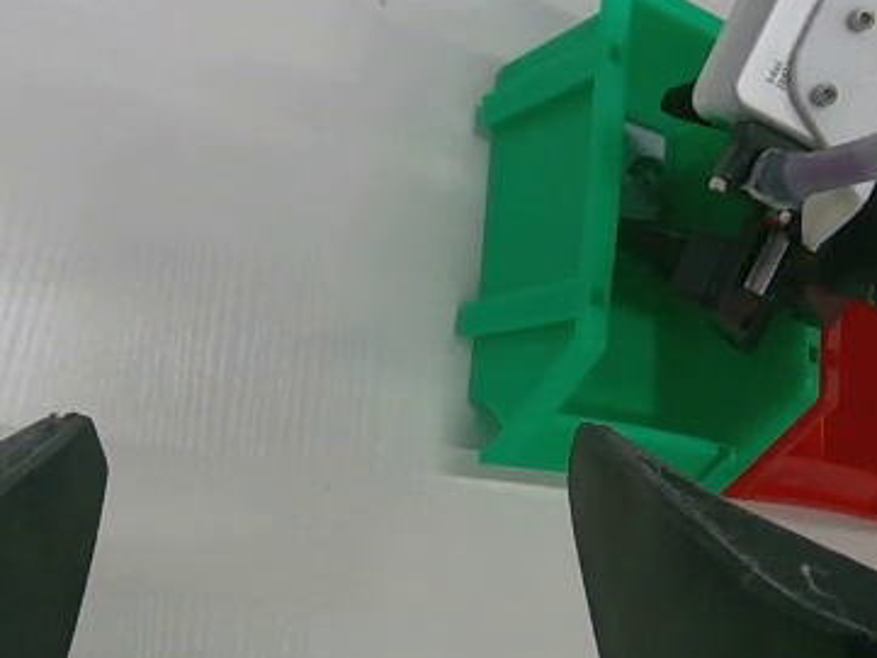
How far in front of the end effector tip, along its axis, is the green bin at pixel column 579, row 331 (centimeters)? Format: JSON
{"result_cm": 12}

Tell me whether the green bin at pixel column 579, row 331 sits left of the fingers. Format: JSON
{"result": false}

